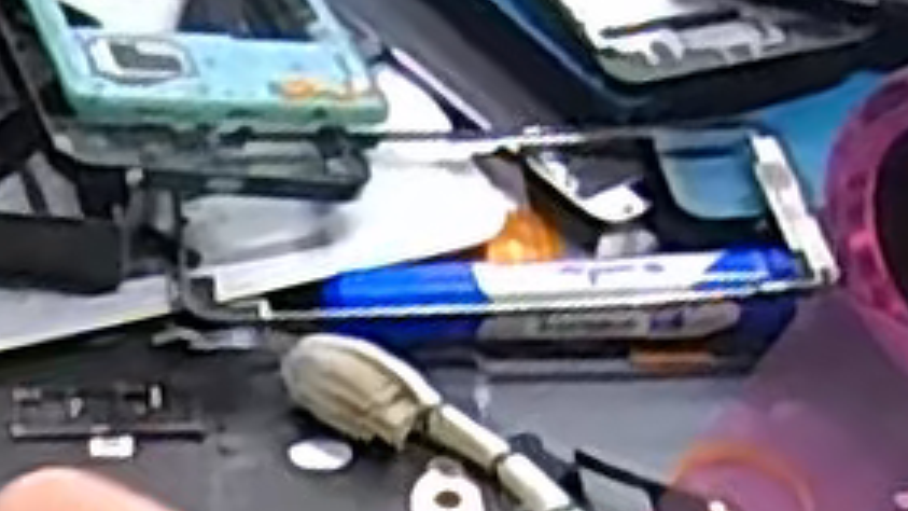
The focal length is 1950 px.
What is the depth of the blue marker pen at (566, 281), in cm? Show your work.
Edge pixels: (316, 296), (808, 272)
Actual size parallel to the image plane: about 10.5 cm
Size in the image = sqrt((808 - 316)^2 + (296 - 272)^2) = 493 px
Depth = focal length * actual size / size in the image = 1950 * 10.5 / 493 = 41.5 cm
